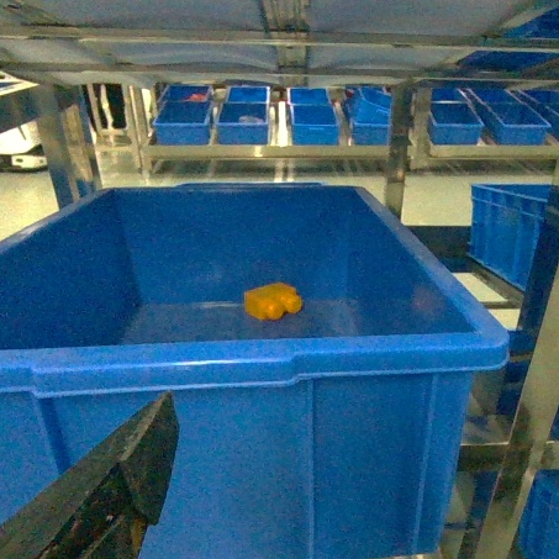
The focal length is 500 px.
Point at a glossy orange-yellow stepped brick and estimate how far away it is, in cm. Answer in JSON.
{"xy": [273, 300], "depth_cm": 66.5}
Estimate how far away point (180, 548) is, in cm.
29.7
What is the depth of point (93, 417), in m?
0.25
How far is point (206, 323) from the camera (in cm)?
66.8
